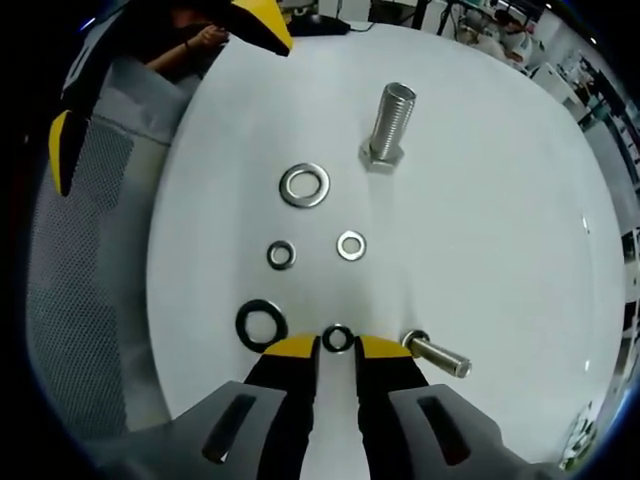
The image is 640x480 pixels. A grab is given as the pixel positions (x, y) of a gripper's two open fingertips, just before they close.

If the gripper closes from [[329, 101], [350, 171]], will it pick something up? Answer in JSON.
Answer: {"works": false, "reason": "misses"}

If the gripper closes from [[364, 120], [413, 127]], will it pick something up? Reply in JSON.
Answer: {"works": true}

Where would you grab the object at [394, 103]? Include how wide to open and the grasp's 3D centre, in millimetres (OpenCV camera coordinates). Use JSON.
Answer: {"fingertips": [[372, 97], [407, 164]], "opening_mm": 62, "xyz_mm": [38, -75, 116]}

